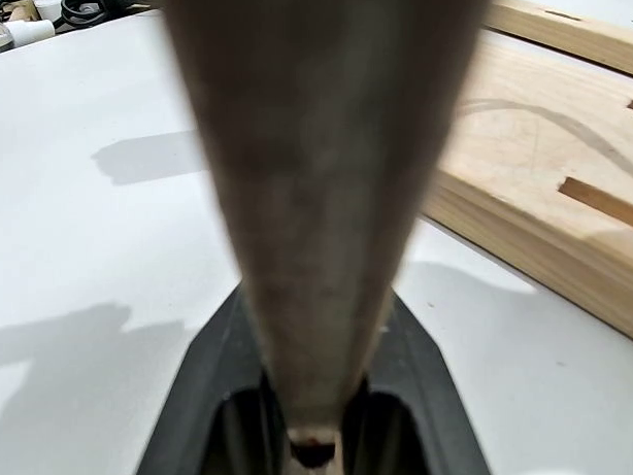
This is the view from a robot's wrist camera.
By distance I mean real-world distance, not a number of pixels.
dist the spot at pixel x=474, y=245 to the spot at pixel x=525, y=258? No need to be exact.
0.02 m
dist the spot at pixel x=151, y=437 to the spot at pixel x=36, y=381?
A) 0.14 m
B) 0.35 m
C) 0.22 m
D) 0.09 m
D)
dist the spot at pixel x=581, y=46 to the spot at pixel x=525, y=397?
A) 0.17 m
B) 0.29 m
B)
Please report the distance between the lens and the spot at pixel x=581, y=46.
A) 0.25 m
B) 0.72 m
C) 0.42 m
A)
